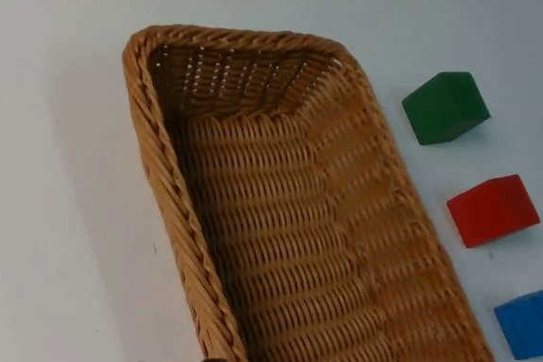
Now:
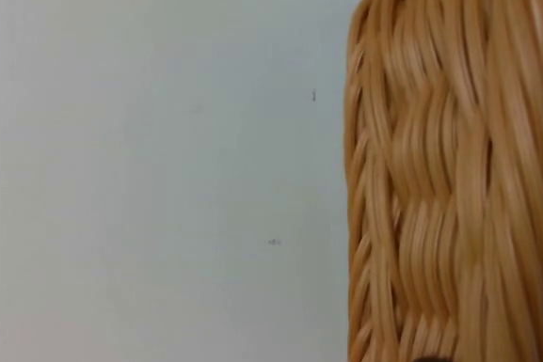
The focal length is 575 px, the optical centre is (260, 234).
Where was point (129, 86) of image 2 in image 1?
[15, 274]
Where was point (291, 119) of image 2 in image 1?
[146, 275]
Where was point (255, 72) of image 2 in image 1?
[113, 247]
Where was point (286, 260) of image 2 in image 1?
out of view
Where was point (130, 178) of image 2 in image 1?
[21, 341]
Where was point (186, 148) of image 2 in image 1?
[64, 310]
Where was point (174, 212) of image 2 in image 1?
[59, 360]
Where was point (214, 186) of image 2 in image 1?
[90, 335]
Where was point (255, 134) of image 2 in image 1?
[119, 291]
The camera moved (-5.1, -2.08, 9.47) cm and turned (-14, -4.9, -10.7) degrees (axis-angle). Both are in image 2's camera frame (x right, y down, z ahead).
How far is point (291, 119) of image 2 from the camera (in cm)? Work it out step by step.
In image 1: (146, 275)
Lens distortion: small
Without the rotation = (146, 275) rotated by (14, 4.9, 10.7) degrees = (202, 117)
Shift in x = 202 - 291 = -89 px
Pixels from centre = 202 - 260 = -58 px
Depth = (focal length * move right - pixels from centre * move ahead) / shift = (575 * (-5.1) - (-58) * 9.47) / (-89) = (-2932.5 - (-549.26)) / (-89) = -2383.24 / (-89) = 26.8 cm
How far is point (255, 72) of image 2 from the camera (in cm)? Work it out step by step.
In image 1: (113, 247)
Lens distortion: small
Without the rotation = (113, 247) rotated by (14, 4.9, 10.7) degrees = (174, 83)
Shift in x = 174 - 255 = -81 px
Pixels from centre = 174 - 260 = -86 px
Depth = (focal length * move right - pixels from centre * move ahead) / shift = (575 * (-5.1) - (-86) * 9.47) / (-81) = (-2932.5 - (-814.42)) / (-81) = -2118.08 / (-81) = 26.1 cm
